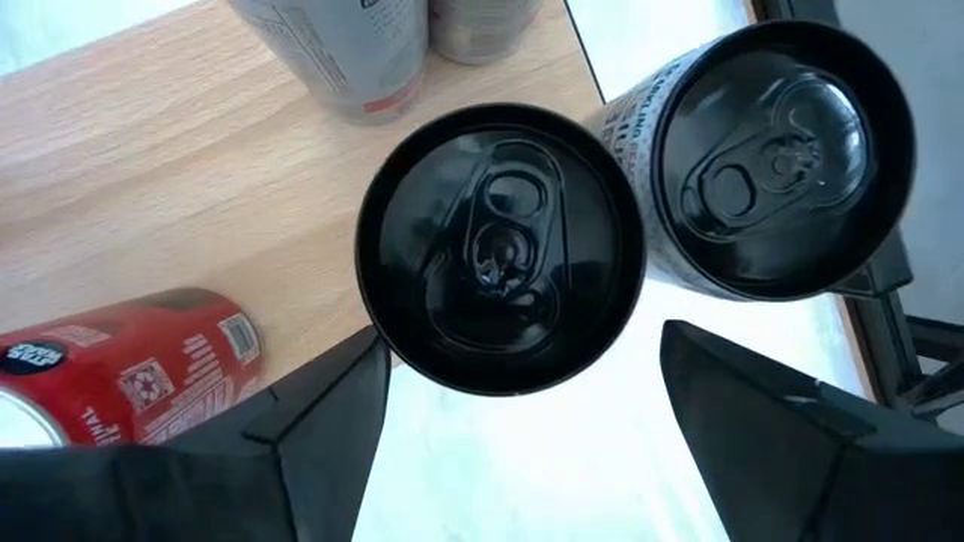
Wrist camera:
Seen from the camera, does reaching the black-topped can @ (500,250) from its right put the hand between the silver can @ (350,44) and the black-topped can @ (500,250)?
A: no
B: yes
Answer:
A
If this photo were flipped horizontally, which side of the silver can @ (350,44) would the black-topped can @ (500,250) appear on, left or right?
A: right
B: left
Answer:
B
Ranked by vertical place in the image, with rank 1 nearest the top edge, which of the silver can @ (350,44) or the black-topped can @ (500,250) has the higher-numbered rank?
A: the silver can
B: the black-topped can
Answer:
B
